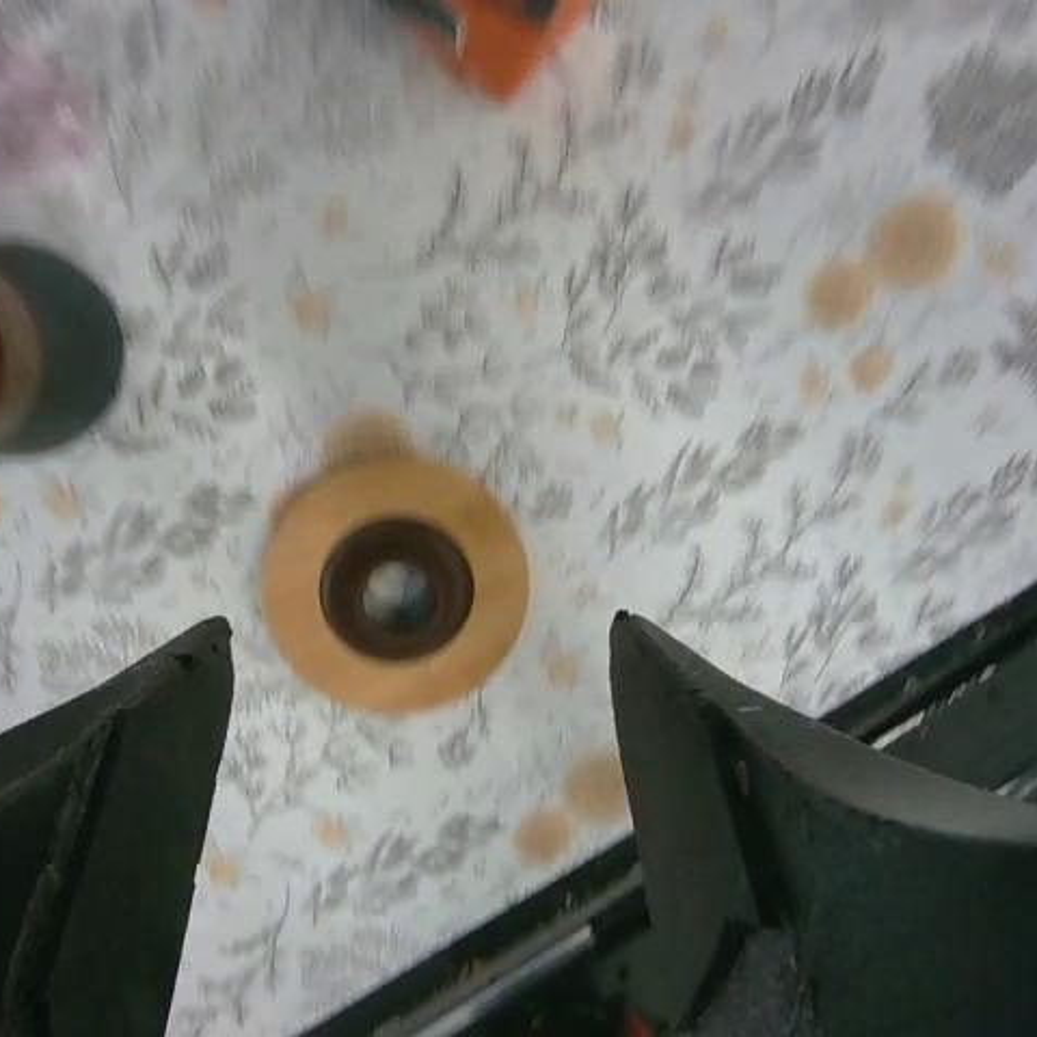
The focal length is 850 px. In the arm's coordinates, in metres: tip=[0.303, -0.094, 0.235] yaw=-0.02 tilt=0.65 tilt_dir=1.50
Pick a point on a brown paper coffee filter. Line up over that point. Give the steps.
Brown paper coffee filter: pixel (376, 517)
Going straight down, the gripper lands at: (401, 455)
Gap right in the picture ≈ -0.011 m
Gap up in the picture ≈ -0.026 m
Picture right, in the arm's axes = (cos(yaw), sin(yaw)) = (cos(-0.02), sin(-0.02)) = (1.000, -0.020)
Picture up, in the arm's axes = (-sin(yaw), cos(yaw)) = (0.020, 1.000)
Move = gap right * picture right + gap up * picture up = -0.011 * (1.000, -0.020) + (-0.026) * (0.020, 1.000) = (-0.012, -0.026) m
Target = tip + move = (0.303, -0.094) + (-0.012, -0.026) = (0.291, -0.120) m
Length of the move = sqrt((-0.012)^2 + (-0.026)^2) = 0.029 m
Lined up already (within 0.02 m)? 0.029 >= 0.02, so no
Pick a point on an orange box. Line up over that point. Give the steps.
Orange box: pixel (491, 42)
Going straight down, the gripper lands at: (401, 455)
Gap right in the picture ≈ 0.032 m
Gap up in the picture ≈ 0.155 m
Picture right, in the arm's axes = (cos(yaw), sin(yaw)) = (cos(-0.02), sin(-0.02)) = (1.000, -0.020)
Picture up, in the arm's axes = (-sin(yaw), cos(yaw)) = (0.020, 1.000)
Move = gap right * picture right + gap up * picture up = 0.032 * (1.000, -0.020) + 0.155 * (0.020, 1.000) = (0.035, 0.154) m
Target = tip + move = (0.303, -0.094) + (0.035, 0.154) = (0.338, 0.060) m
Length of the move = sqrt(0.035^2 + 0.154^2) = 0.158 m
Lined up already (within 0.02 m)? 0.158 >= 0.02, so no
